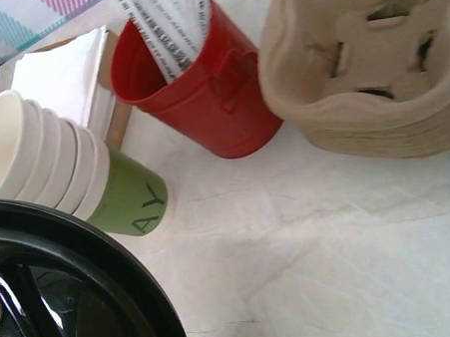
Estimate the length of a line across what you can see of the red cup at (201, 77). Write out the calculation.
True size ≈ 8.1 cm
Endpoints: (173, 126), (233, 23)
Size in pixels = √((233 - 173)² + (126 - 23)²) = 119 px
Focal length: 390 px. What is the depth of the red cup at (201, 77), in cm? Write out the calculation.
Depth = focal length · true size / size in pixels = 390 · 8.1 / 119 = 26.5 cm
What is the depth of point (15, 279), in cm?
9.8
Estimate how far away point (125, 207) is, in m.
0.335
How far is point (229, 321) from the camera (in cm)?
31.9
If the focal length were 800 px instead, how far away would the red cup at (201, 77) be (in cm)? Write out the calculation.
Depth = focal length · true size / size in pixels = 800 · 8.1 / 119 = 54.5 cm
